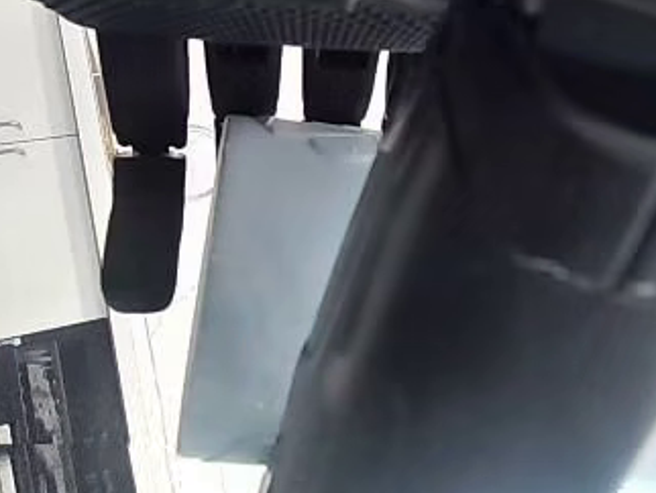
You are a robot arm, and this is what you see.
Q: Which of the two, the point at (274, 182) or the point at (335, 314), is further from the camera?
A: The point at (274, 182)
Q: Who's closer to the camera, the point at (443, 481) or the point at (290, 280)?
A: The point at (443, 481)
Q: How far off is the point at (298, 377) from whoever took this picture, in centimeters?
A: 7.8 cm
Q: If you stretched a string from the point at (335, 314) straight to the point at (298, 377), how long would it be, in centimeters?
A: 1.3 cm
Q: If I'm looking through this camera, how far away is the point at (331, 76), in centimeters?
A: 12.6 cm
